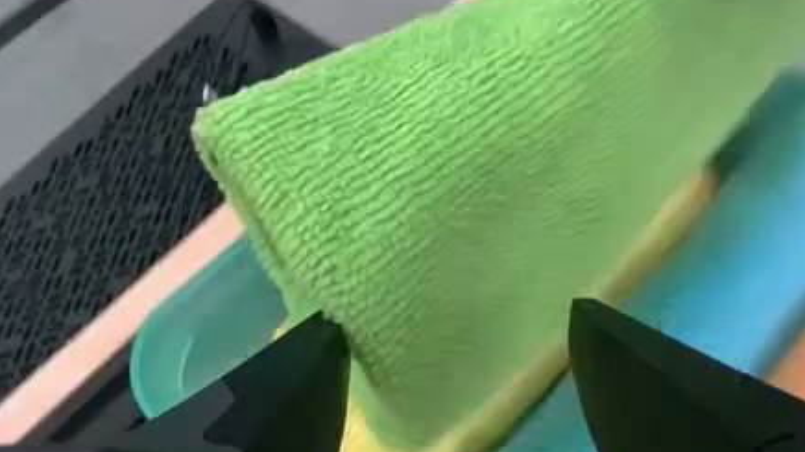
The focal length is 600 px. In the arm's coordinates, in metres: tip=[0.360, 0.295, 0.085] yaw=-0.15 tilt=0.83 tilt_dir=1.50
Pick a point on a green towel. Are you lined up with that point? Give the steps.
Green towel: at (451, 168)
Where the gripper would land if it went straight down: (456, 333)
Gap right in the picture: about 0.000 m
Gap up in the picture: about 0.024 m
Picture right, in the arm's axes = (cos(yaw), sin(yaw)) = (cos(-0.15), sin(-0.15)) = (0.989, -0.149)
Picture up, in the arm's axes = (-sin(yaw), cos(yaw)) = (0.149, 0.989)
Move = gap right * picture right + gap up * picture up = 0.000 * (0.989, -0.149) + 0.024 * (0.149, 0.989) = (0.004, 0.024) m
New position = tip + move = (0.360, 0.295) + (0.004, 0.024) = (0.364, 0.319) m
Distance to move = sqrt(0.004^2 + 0.024^2) = 0.024 m
Lined up (within 0.02 m)? 0.024 >= 0.02, so no
